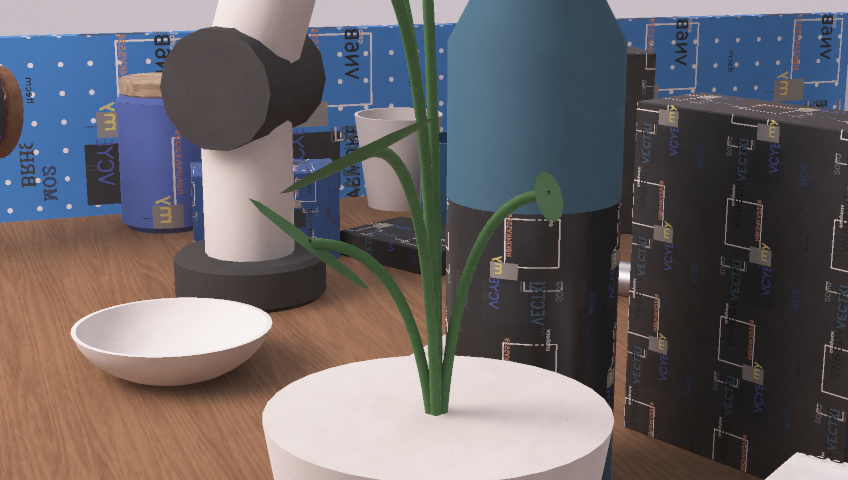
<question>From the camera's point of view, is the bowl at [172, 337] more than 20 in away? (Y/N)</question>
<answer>Y.</answer>
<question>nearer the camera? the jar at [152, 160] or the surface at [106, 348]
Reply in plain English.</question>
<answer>Between the jar at [152, 160] and the surface at [106, 348], the one closer to the camera is the surface at [106, 348].</answer>
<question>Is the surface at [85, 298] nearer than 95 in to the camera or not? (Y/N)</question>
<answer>Y.</answer>
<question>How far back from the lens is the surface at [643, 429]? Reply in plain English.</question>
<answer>The z-distance from the camera to the surface at [643, 429] is 31.0 in.</answer>
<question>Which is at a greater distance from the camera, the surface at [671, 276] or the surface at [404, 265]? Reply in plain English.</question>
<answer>Between the surface at [671, 276] and the surface at [404, 265], the one lying at greater depth is the surface at [404, 265].</answer>
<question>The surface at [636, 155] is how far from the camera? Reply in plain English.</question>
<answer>The camera is separated from the surface at [636, 155] by 29.9 in.</answer>
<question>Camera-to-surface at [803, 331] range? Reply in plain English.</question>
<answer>The surface at [803, 331] has a depth from the camera of 27.3 in.</answer>
